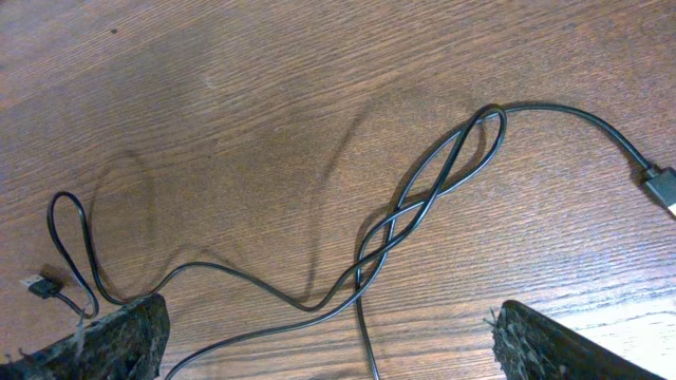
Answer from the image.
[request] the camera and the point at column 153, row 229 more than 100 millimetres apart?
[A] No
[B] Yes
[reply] B
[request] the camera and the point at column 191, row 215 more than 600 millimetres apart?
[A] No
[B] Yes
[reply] A
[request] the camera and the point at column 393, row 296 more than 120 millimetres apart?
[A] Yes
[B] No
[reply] A
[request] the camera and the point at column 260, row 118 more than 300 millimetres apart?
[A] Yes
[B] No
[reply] B
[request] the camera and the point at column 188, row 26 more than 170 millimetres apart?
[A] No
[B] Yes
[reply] B
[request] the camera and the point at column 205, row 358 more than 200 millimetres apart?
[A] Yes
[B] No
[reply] A
